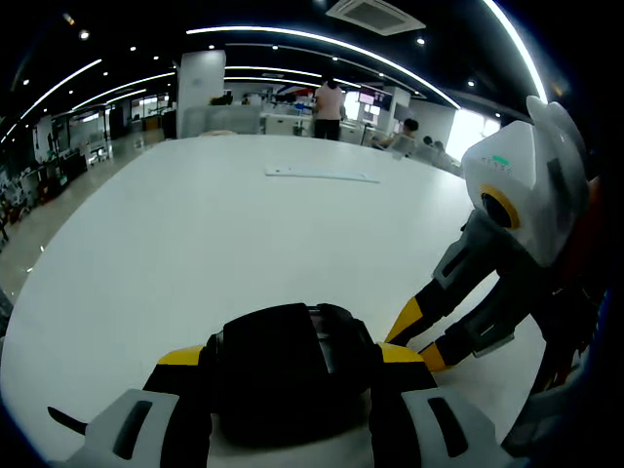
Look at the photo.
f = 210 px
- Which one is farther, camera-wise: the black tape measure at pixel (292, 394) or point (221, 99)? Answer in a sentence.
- Comparing how far the black tape measure at pixel (292, 394) and point (221, 99) are from the camera, the farther is point (221, 99).
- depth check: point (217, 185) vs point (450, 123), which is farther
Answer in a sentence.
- Looking at point (217, 185) and point (450, 123), the one further back is point (450, 123).
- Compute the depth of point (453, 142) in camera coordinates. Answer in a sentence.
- The distance between the camera and point (453, 142) comes out to 3.77m.
